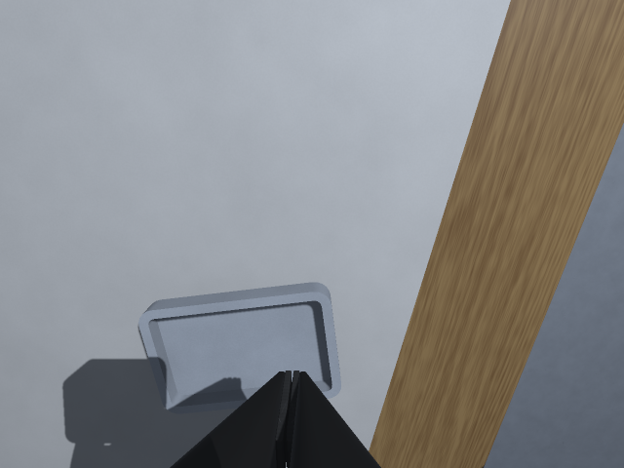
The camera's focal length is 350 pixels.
[request] How far from the camera would you say the tray @ (239, 344) is?
[reply] Approximately 20.4cm
[request] Would you say point (123, 318) is behind point (213, 39), depth-wise, from the camera's view? Return a boolean.
[reply] True
[request] Does point (602, 390) lie farther from the camera than point (76, 319)? Return a boolean.
[reply] True
[request] Checking: how far is the tray @ (239, 344) from point (213, 39)?
[reply] Approximately 16.2cm
